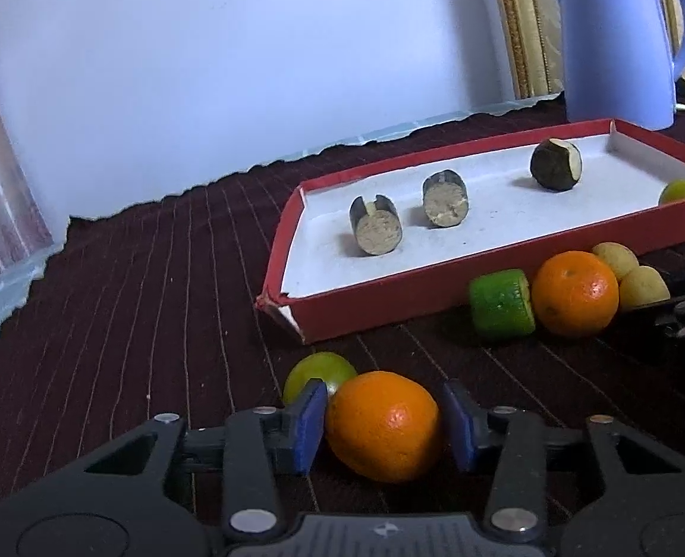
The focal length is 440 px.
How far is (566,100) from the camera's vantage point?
0.49 meters

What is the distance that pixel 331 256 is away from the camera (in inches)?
12.66

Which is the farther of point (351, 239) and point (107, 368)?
point (351, 239)

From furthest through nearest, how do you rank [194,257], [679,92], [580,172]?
[679,92]
[194,257]
[580,172]

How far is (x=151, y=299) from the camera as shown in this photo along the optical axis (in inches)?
13.67

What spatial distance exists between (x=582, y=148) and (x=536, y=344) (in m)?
0.27

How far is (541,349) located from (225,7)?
2.996 feet

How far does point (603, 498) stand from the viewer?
0.185 ft

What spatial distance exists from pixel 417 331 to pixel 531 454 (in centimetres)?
14.7

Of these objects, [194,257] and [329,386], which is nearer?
[329,386]

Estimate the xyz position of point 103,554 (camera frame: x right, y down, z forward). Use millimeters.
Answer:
(-36, 39, 48)

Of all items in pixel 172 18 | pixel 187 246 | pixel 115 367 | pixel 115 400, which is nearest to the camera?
pixel 115 400

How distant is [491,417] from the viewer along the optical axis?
102 mm

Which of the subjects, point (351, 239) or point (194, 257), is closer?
point (351, 239)

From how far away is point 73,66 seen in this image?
2.721 feet

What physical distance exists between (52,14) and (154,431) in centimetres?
115.8

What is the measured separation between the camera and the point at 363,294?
216 mm

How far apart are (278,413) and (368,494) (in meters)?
0.06

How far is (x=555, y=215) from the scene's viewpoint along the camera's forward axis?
0.29m

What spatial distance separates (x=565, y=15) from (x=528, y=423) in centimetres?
53.6

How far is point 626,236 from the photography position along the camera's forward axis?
209mm

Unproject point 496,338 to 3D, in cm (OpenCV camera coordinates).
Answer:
(7.1, 2.8, 19.7)

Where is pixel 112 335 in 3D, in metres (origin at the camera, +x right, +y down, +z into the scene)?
(-0.181, 0.043, 0.312)
